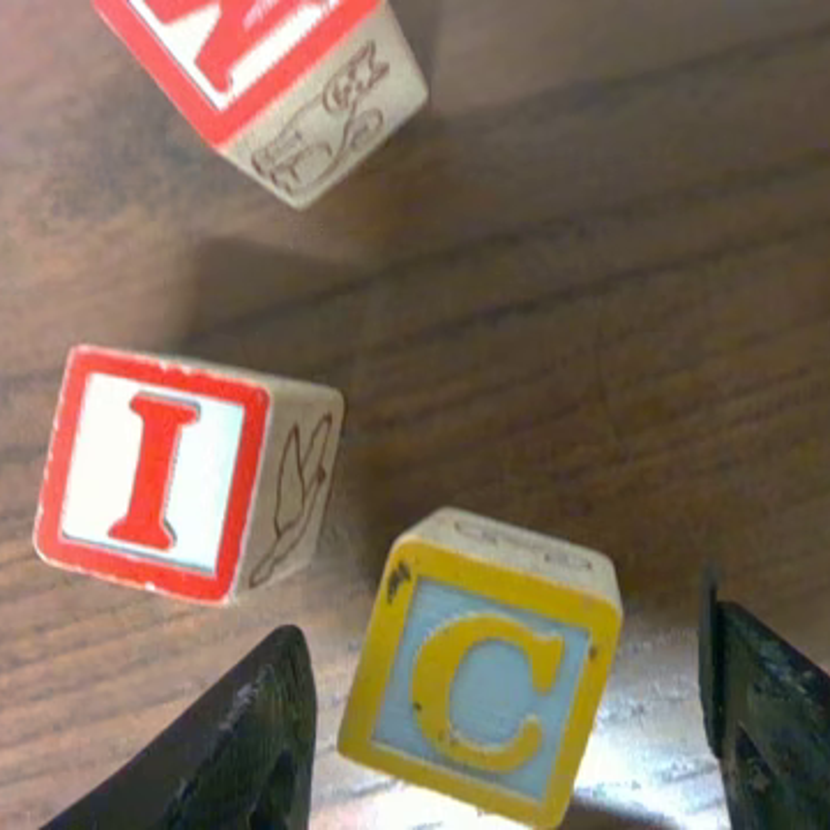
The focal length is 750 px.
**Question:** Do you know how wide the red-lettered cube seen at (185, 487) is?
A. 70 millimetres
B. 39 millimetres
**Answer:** B

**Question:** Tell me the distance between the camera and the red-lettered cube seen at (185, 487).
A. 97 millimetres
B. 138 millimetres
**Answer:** A

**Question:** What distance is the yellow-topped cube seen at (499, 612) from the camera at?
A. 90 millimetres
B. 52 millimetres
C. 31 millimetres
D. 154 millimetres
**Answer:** A

